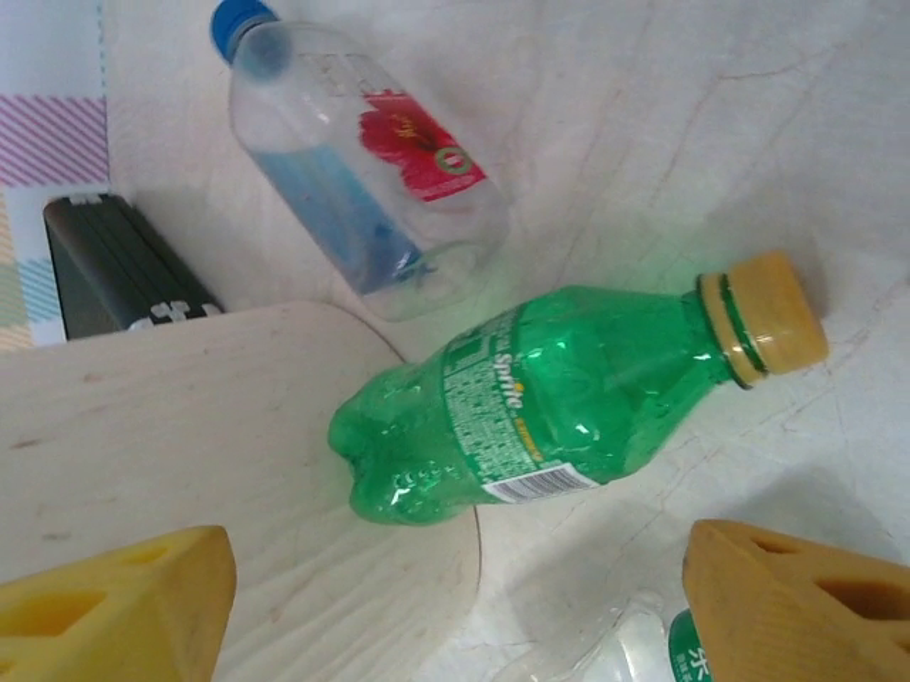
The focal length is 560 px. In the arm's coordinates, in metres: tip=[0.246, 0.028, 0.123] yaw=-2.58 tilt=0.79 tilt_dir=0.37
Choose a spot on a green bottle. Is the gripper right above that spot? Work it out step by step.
Green bottle: at (569, 398)
Spot straight below the gripper: (664, 408)
Gap right in the picture ≈ -0.020 m
Gap up in the picture ≈ 0.002 m
Picture right, in the arm's axes = (cos(yaw), sin(yaw)) = (cos(-2.58), sin(-2.58)) = (-0.846, -0.533)
Picture up, in the arm's axes = (-sin(yaw), cos(yaw)) = (0.533, -0.846)
Move = gap right × picture right + gap up × picture up = -0.020 × (-0.846, -0.533) + 0.002 × (0.533, -0.846) = (0.018, 0.009) m
Goal = tip + move = (0.246, 0.028) + (0.018, 0.009) = (0.264, 0.037) m
Distance to move = √(0.018² + 0.009²) = 0.02012 m
Lined up (within 0.02 m)? 0.02012 ≥ 0.02, so no
